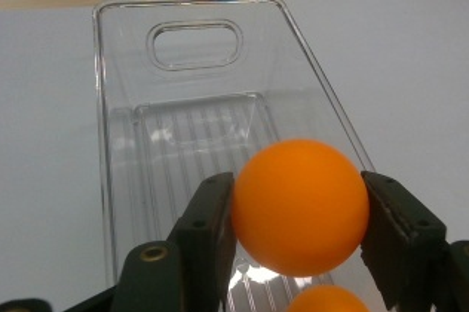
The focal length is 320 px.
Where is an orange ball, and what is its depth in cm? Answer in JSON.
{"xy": [299, 207], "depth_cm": 7.9}
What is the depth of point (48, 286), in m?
0.159
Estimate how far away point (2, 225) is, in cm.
17.0
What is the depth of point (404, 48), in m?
0.293
